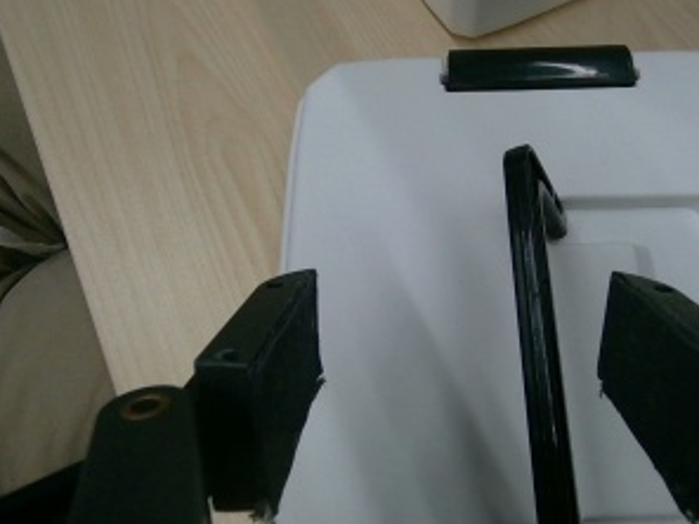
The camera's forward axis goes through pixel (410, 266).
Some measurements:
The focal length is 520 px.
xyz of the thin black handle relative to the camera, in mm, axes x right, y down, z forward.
[29, 17, 120]
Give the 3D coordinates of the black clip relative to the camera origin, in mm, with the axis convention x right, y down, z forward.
[47, -74, 188]
